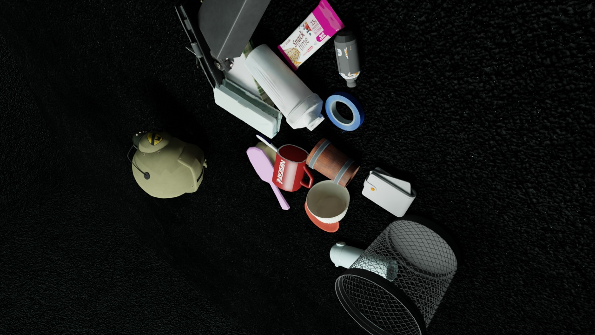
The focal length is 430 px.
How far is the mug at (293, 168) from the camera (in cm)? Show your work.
Endpoints: (292, 144), (292, 191)
Actual size ~ 12.8 cm
Apparent size = 191 - 144 = 47 px
Depth = focal length * actual size / apparent size = 430 * 12.8 / 47 = 117.1 cm
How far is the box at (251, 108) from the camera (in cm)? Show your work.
Endpoints: (213, 89), (279, 129)
Actual size ~ 19.8 cm
Apparent size = sqrt((279 - 213)**2 + (129 - 89)**2) = 77 px
Depth = focal length * actual size / apparent size = 430 * 19.8 / 77 = 110.6 cm
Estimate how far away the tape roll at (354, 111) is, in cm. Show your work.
Endpoints: (325, 111), (363, 111)
Actual size ~ 8.5 cm
Apparent size = 363 - 325 = 38 px
Depth = focal length * actual size / apparent size = 430 * 8.5 / 38 = 96.2 cm
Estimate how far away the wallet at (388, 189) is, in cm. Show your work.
Endpoints: (366, 177), (410, 205)
Actual size ~ 12.1 cm
Apparent size = sqrt((410 - 366)**2 + (205 - 177)**2) = 52 px
Depth = focal length * actual size / apparent size = 430 * 12.1 / 52 = 100.1 cm
